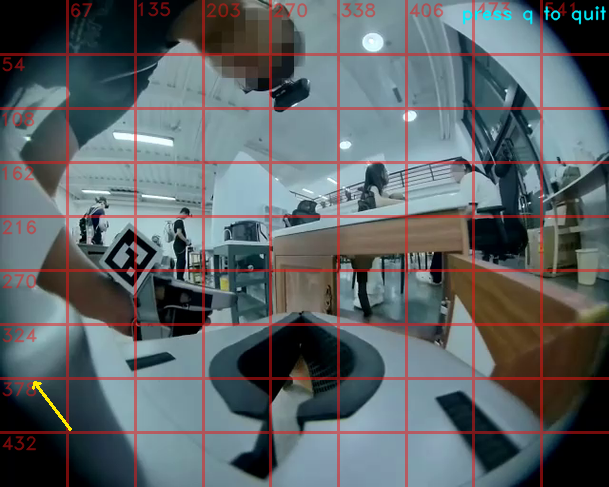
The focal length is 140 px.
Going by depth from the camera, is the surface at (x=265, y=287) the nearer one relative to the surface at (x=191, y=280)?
yes
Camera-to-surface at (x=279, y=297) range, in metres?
0.52 meters
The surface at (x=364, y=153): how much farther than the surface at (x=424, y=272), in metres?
4.11 meters
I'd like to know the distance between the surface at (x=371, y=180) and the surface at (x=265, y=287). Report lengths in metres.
1.31 meters
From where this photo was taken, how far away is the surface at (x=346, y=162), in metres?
5.90 meters
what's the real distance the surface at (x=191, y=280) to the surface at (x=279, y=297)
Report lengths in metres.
3.63 meters
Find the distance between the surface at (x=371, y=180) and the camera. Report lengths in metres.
1.11 meters
